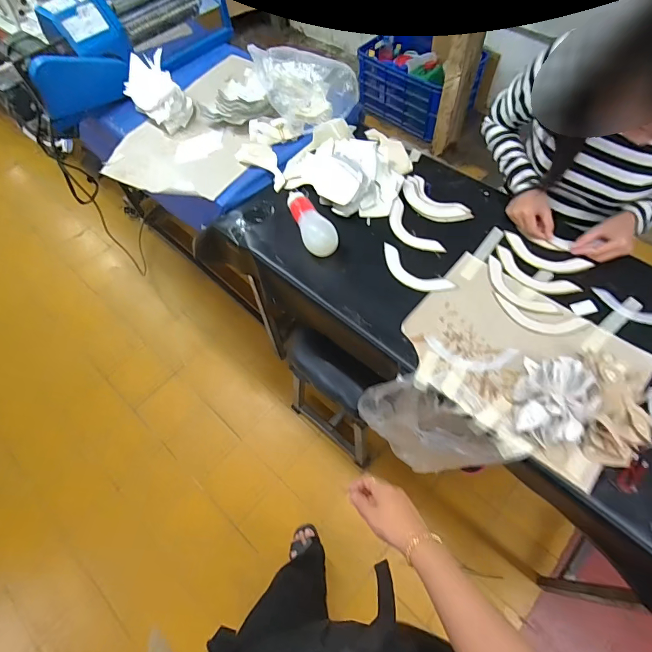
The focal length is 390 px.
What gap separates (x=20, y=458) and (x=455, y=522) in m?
1.552

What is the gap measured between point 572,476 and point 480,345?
0.248 metres

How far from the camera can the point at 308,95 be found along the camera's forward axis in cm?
100.6

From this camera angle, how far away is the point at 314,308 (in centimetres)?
84.5

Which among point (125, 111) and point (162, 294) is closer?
point (125, 111)

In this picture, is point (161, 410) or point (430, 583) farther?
point (161, 410)

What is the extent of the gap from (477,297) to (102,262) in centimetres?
175.5

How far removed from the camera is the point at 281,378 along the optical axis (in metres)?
1.472

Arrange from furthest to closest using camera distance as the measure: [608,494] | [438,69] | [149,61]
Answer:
[438,69], [149,61], [608,494]

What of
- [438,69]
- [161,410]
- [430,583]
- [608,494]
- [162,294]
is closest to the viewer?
[430,583]

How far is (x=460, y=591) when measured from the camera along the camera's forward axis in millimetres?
387

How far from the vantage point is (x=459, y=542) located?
1242 millimetres

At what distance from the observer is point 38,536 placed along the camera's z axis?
1.277m

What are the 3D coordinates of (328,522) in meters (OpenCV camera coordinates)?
(0.010, 0.634, 1.260)

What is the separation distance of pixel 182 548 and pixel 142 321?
35.40 inches

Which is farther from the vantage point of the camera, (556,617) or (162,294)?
(162,294)

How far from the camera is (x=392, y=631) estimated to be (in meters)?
0.429

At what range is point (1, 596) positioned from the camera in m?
1.207

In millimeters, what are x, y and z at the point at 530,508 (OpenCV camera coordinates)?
(639, 570, 1218)

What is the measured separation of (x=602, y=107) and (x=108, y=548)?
1676 millimetres

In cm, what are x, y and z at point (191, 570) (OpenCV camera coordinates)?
(-43.1, 78.6, 125.3)

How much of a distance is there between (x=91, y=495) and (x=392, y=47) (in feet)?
8.302

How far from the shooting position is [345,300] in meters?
0.785
